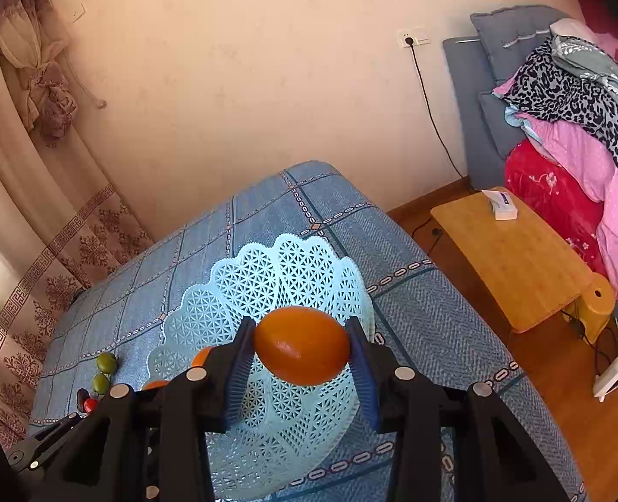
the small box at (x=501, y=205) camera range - 0.75 meters
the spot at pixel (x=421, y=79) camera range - 0.99 meters
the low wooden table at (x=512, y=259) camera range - 0.64 meters
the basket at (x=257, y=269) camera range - 0.26 meters
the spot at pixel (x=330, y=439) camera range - 0.10 meters
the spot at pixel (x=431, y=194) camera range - 1.36 meters
